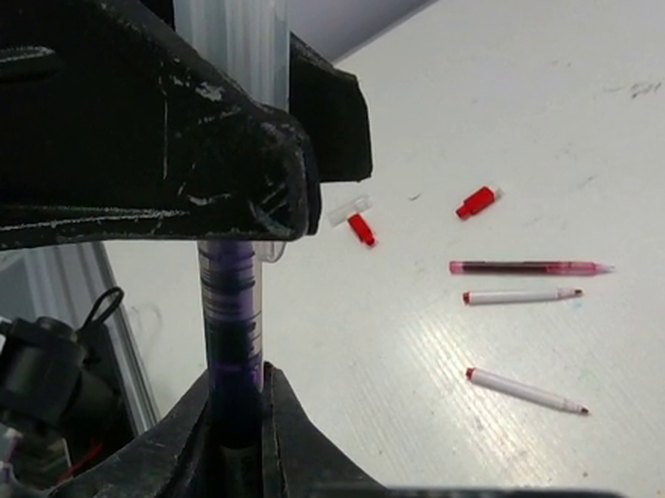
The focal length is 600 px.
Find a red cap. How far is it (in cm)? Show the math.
Pixel: (483, 197)
Edge pixels: (458, 216), (493, 190)
Apparent span = √((493 − 458)² + (216 − 190)²) = 44 px
Physical span ≈ 3.7 cm
Depth = focal length × physical span ÷ apparent span = 600 × 3.7 ÷ 44 = 50.5 cm
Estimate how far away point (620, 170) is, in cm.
49.5
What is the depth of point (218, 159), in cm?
7.1
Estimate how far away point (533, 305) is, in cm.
47.3
